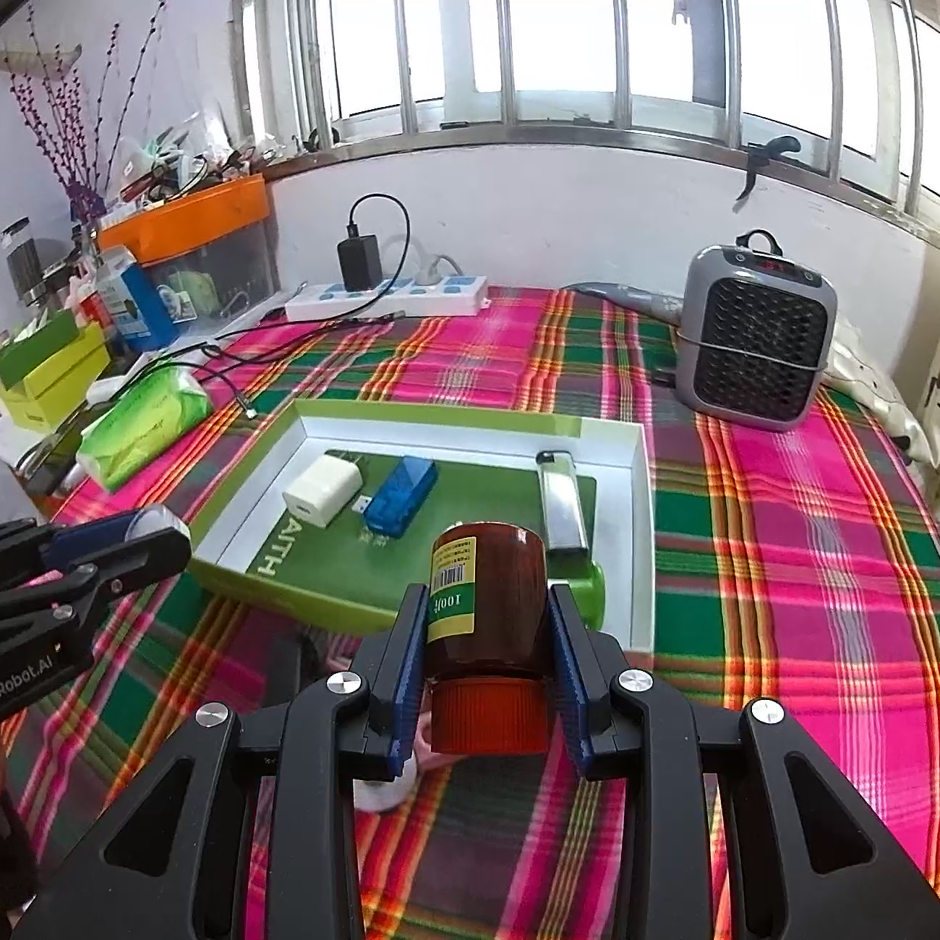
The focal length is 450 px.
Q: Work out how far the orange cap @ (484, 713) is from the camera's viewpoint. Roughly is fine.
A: Judging by eye, the orange cap @ (484, 713) is 9 centimetres from the camera.
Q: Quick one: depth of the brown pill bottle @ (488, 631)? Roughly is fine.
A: The brown pill bottle @ (488, 631) has a depth from the camera of 9 centimetres.
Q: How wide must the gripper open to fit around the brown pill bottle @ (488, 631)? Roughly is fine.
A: From the image, the width of the brown pill bottle @ (488, 631) is estimated at 3 centimetres.
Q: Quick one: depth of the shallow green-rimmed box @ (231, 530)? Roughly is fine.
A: Judging by eye, the shallow green-rimmed box @ (231, 530) is 25 centimetres from the camera.
